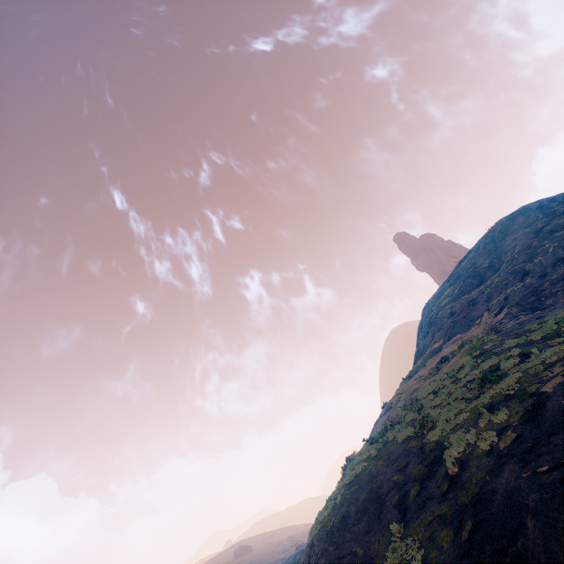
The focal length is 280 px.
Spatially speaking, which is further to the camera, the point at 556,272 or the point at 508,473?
the point at 556,272

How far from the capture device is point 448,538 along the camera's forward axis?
860cm

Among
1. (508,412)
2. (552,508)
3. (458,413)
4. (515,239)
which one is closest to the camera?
(552,508)

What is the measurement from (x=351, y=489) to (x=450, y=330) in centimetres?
2632

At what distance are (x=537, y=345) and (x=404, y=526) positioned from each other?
1161 centimetres

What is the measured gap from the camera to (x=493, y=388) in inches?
508

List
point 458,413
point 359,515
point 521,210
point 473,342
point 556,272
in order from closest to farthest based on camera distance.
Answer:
1. point 359,515
2. point 458,413
3. point 473,342
4. point 556,272
5. point 521,210

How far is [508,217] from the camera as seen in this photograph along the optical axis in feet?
142

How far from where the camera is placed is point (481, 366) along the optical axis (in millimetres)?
16438

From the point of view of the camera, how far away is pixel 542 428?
9.00 m

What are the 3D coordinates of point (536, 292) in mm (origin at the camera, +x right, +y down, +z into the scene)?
(22652, 903, 25125)

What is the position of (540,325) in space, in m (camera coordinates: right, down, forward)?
(15.75, 2.66, 17.17)

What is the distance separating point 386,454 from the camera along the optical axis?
48.9 ft

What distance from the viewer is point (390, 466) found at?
539 inches

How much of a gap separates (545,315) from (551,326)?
19.7ft

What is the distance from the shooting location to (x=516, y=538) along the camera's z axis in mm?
7273

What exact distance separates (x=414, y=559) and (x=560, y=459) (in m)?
5.35

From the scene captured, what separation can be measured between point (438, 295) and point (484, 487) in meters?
53.5

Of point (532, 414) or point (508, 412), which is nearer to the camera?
point (532, 414)

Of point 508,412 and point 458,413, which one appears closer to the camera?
point 508,412

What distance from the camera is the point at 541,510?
7.27 metres

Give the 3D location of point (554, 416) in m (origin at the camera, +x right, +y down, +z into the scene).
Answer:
(8.80, 4.34, 9.10)

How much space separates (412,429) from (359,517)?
5268 millimetres
